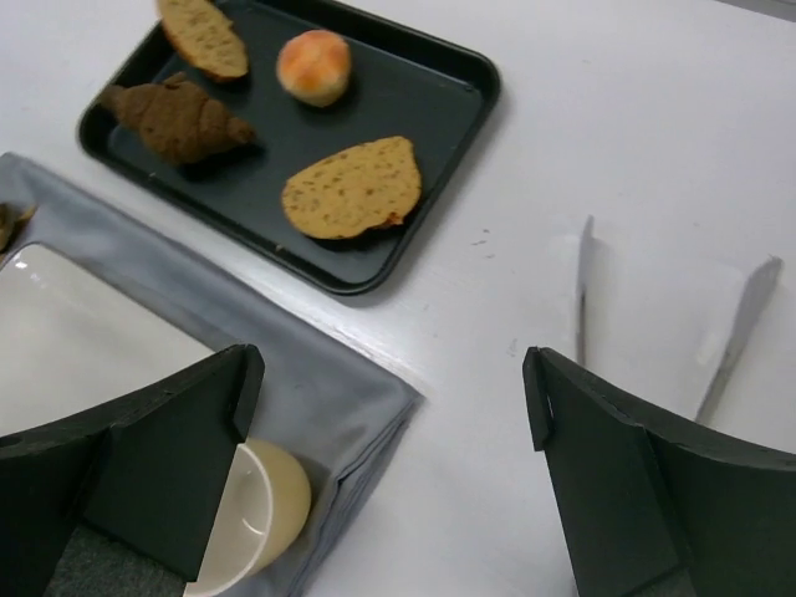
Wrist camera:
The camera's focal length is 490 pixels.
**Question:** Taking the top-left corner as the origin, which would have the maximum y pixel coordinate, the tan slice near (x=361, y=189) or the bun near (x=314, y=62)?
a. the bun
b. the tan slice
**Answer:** b. the tan slice

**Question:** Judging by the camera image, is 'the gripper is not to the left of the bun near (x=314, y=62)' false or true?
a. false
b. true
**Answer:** b. true

